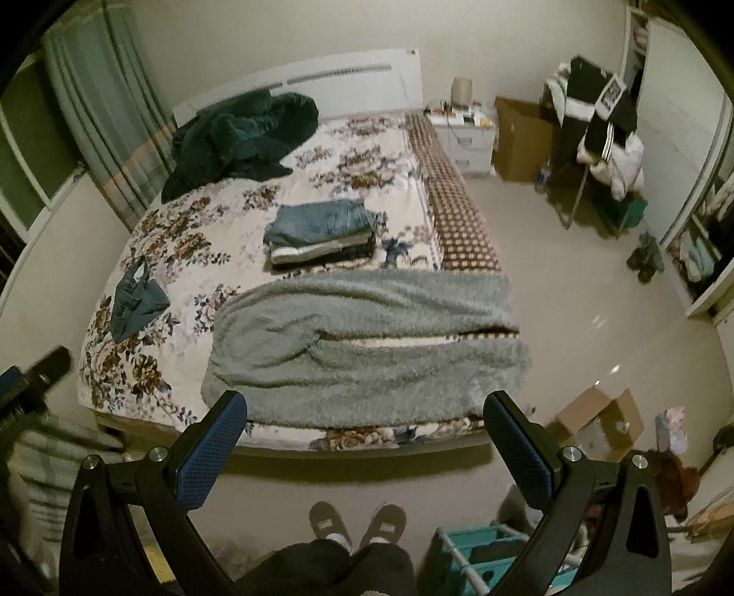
| camera depth of the point at (159, 184) | 4.5 ft. |
| camera depth of the cardboard box at (597, 422) | 2.9 ft. |
| camera depth of the teal crate at (475, 541) | 2.5 ft. |
| camera depth of the point at (161, 426) | 2.1 ft. |
| camera depth of the point at (555, 199) | 5.6 ft. |
